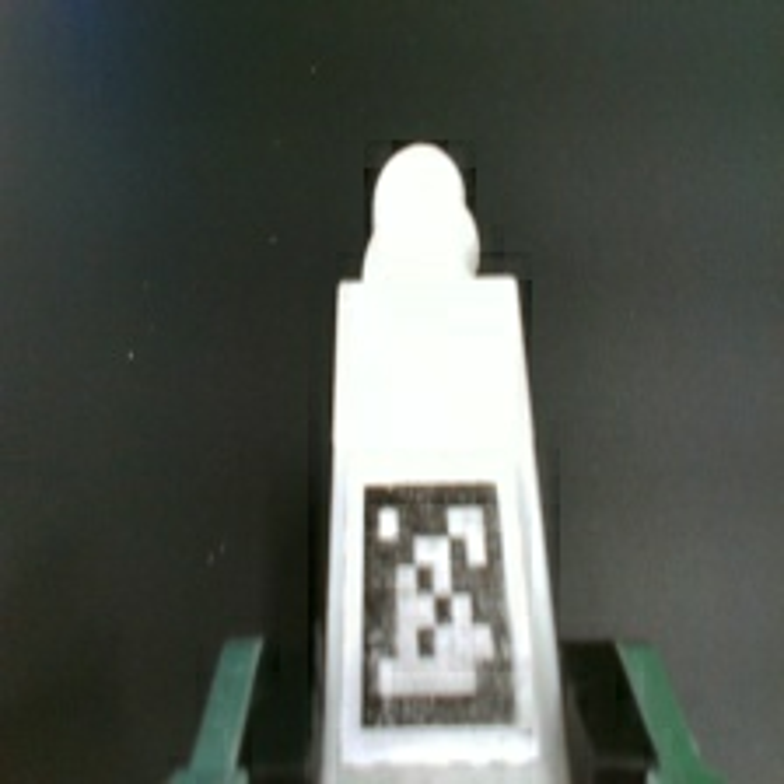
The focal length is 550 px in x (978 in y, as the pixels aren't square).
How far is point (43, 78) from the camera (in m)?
0.164
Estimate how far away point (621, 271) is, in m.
0.133
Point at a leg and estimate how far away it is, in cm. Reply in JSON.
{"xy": [435, 404], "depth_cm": 7.3}
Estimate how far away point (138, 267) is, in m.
0.138
